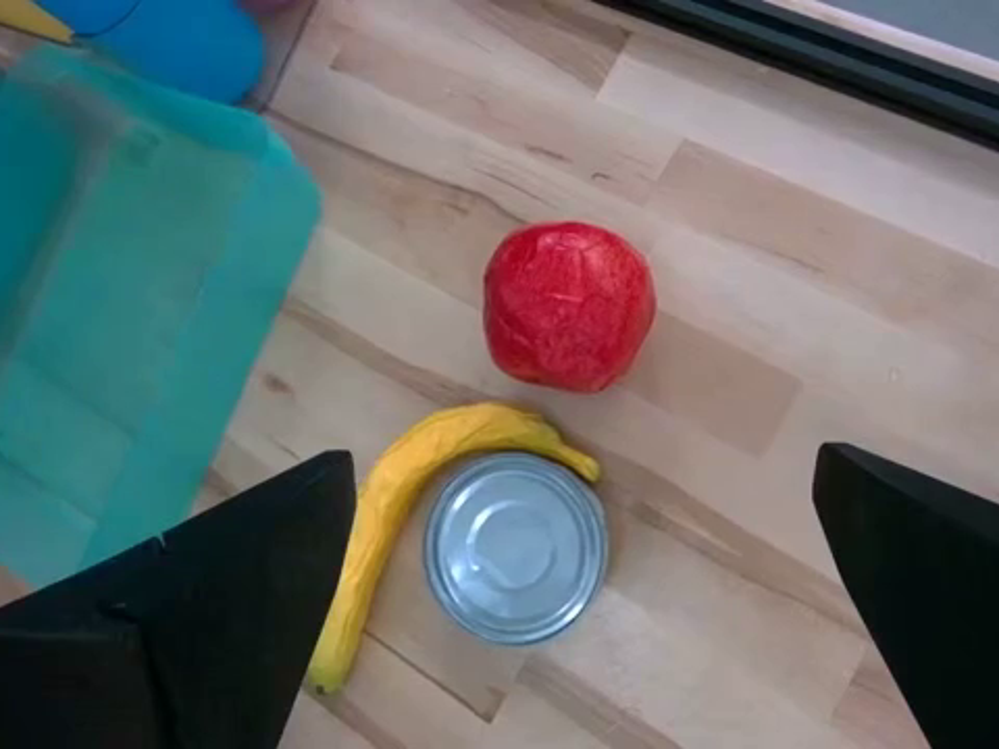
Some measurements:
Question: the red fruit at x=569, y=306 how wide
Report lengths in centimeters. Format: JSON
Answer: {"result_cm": 7.4}

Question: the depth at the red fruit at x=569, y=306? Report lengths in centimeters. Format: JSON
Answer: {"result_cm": 27.6}

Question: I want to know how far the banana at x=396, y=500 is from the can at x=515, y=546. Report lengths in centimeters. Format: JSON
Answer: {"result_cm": 6.2}

